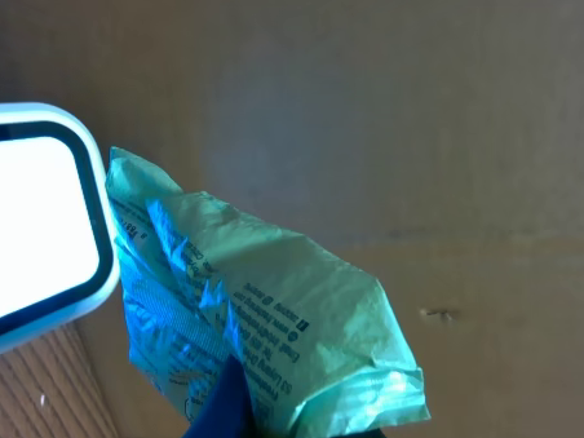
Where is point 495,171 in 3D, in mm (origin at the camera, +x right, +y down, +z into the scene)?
(90, -21, 183)

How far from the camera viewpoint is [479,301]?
0.670 ft

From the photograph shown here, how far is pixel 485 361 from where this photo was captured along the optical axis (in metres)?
0.21

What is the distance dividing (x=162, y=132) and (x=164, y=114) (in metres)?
0.01

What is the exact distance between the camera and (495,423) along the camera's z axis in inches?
8.73

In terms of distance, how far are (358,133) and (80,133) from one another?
12.1 centimetres

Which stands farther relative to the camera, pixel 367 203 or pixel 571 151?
pixel 367 203

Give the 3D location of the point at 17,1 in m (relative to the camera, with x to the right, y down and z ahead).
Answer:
(-0.149, -0.118, 0.226)

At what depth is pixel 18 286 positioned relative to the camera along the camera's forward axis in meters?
0.15

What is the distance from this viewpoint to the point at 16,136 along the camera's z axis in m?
0.15

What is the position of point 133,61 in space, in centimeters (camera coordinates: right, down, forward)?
(-8.3, -8.3, 21.9)

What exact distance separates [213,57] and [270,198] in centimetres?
7.6

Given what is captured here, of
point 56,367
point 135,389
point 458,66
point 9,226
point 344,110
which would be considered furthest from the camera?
point 135,389

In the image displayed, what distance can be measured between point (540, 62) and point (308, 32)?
0.325 ft

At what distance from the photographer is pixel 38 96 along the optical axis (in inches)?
9.45

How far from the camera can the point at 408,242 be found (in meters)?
0.21

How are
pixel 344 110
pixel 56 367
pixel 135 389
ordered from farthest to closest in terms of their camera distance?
pixel 135 389
pixel 56 367
pixel 344 110

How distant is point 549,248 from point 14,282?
220 millimetres

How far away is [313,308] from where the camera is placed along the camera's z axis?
7.6 cm

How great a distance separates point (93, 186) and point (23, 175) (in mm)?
26

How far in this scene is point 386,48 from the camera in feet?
0.60

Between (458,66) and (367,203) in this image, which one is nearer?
(458,66)
